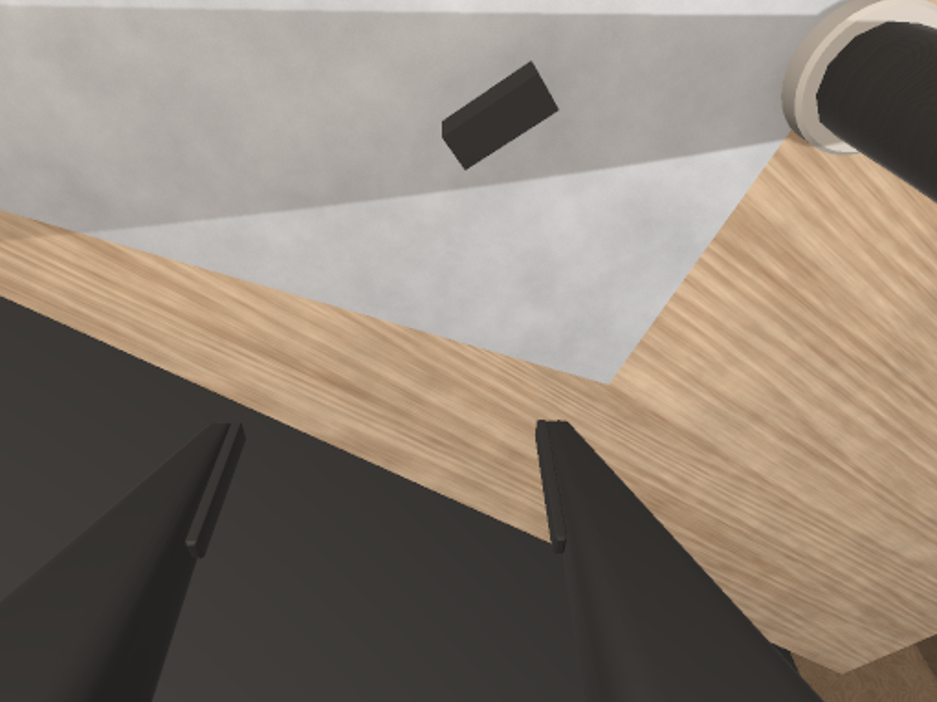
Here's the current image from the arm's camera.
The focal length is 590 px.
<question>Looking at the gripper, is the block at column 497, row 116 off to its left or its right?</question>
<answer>right</answer>
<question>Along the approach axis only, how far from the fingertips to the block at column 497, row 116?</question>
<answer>274 millimetres</answer>
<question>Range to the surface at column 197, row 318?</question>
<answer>455 millimetres</answer>
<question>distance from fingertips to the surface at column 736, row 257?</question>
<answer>408 millimetres</answer>
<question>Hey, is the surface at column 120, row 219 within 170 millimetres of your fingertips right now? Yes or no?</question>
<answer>no</answer>
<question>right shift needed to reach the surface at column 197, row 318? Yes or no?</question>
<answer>no</answer>
